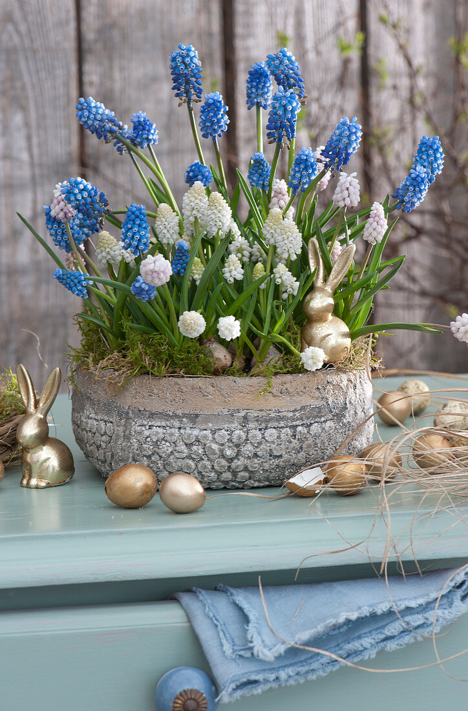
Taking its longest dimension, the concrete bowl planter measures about 196 mm.
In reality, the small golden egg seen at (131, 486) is 28 mm wide.
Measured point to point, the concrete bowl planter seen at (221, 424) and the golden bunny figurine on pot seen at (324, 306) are 103 mm apart.
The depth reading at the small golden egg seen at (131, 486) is 609 mm.
